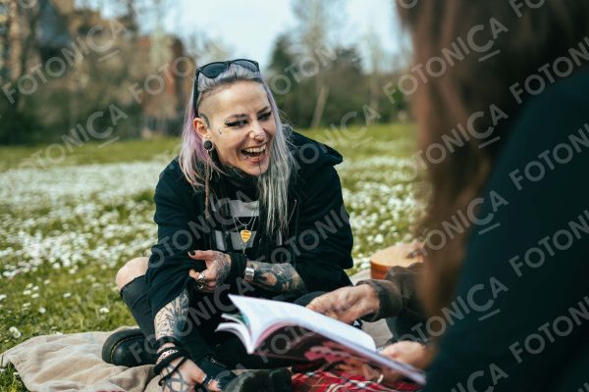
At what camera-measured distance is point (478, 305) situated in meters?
1.29

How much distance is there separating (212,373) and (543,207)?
1928mm

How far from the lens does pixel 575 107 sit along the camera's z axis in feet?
3.82

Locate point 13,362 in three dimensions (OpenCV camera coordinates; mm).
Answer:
(-1550, 917, 3674)

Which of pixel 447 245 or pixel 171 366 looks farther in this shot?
pixel 171 366

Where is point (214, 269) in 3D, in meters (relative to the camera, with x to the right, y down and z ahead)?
(-0.36, 0.33, 3.00)

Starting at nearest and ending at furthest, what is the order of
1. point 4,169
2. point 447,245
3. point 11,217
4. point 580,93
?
point 580,93 < point 447,245 < point 11,217 < point 4,169

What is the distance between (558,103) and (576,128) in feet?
0.18

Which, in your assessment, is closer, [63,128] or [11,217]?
[11,217]

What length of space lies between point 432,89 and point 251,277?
1.93 m

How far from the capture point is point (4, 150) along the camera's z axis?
86.5 ft

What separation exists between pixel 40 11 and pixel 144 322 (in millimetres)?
30184

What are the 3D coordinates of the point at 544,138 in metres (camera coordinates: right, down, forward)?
(0.45, -0.10, 1.19)

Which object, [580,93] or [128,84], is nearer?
[580,93]

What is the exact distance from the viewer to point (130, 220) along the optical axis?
361 inches

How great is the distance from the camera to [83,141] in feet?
101

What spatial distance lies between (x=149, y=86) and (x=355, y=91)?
1149cm

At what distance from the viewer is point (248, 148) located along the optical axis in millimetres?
3209

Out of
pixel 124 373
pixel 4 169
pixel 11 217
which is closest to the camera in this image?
pixel 124 373

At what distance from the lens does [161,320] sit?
2922 millimetres

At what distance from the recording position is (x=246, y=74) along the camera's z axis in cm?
323

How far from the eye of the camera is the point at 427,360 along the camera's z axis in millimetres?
1730

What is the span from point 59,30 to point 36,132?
293 inches
